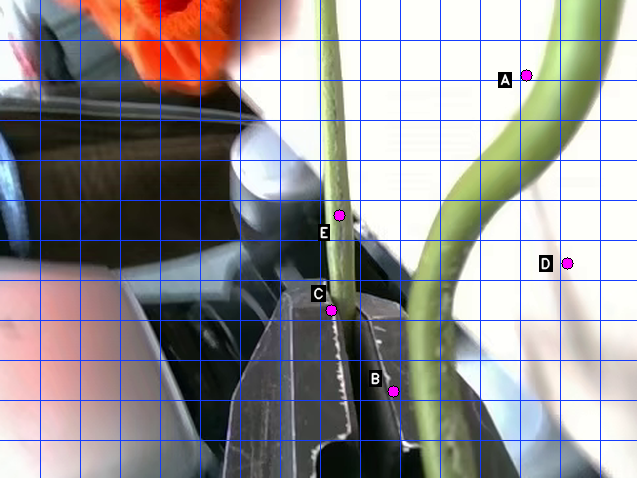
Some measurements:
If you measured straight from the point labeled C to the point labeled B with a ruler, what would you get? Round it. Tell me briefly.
I'd say 0.02 m.
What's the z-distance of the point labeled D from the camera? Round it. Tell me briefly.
0.11 m or so.
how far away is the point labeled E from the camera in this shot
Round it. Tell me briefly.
0.09 m from the camera.
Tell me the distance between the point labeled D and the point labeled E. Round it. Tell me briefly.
My estimate is 0.05 m.
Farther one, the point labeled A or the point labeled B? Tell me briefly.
The point labeled A is the more distant one.
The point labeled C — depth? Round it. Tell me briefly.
0.08 m or so.
